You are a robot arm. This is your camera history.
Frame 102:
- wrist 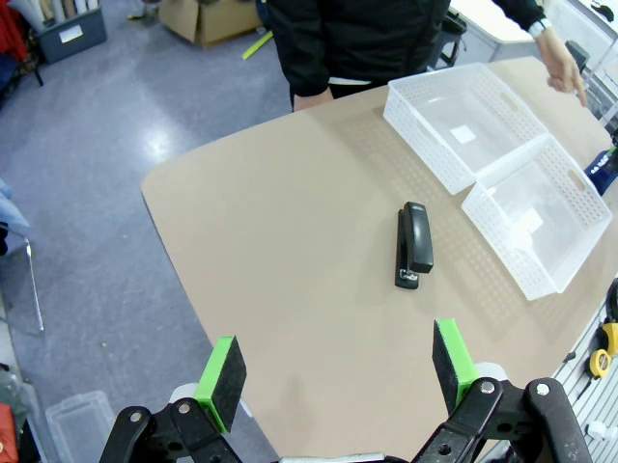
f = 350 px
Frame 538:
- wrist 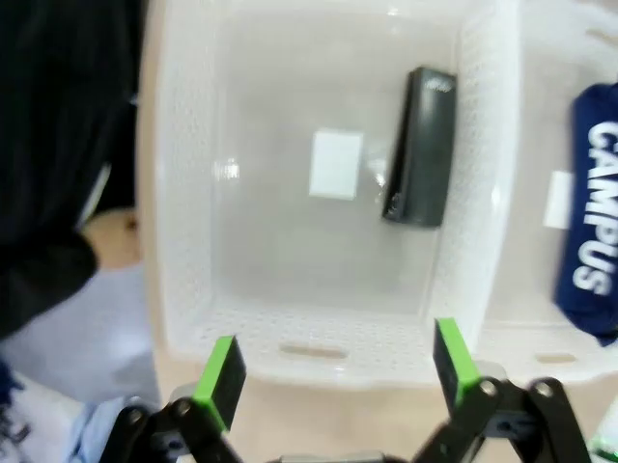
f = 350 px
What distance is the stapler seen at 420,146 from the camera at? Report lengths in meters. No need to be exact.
It's about 0.2 m away.
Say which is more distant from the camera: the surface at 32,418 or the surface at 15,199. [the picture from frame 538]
Probably the surface at 32,418.
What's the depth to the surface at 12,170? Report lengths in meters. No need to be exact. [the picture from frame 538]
Estimated at 0.2 m.
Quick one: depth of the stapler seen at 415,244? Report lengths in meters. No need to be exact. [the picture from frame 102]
Estimated at 0.4 m.
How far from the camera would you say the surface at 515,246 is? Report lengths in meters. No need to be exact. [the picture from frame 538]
Roughly 0.3 m from the viewpoint.
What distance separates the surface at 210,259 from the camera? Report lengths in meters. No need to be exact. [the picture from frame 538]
Depth: 0.3 m.
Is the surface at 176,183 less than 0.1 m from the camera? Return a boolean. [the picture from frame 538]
false
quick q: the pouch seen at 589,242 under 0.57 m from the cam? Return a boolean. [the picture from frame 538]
true
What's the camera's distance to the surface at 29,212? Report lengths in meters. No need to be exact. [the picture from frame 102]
I'd say 1.3 m.
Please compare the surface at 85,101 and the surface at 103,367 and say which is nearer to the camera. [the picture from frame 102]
the surface at 103,367
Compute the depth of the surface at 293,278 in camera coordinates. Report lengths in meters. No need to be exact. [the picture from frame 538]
Estimated at 0.3 m.
